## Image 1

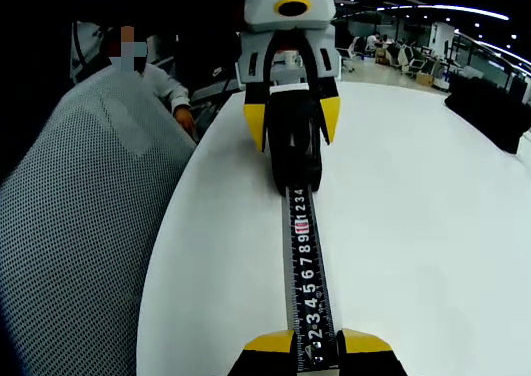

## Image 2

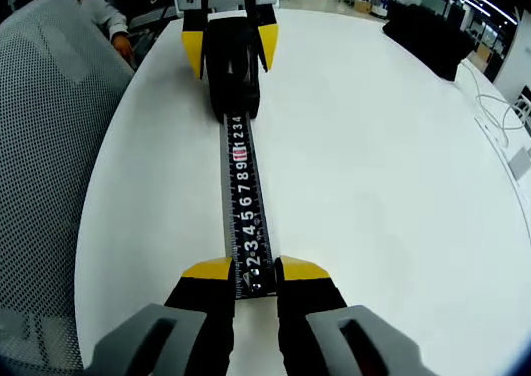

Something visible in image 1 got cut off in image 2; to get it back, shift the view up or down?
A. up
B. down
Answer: A
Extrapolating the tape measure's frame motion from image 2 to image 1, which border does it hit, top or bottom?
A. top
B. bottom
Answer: B
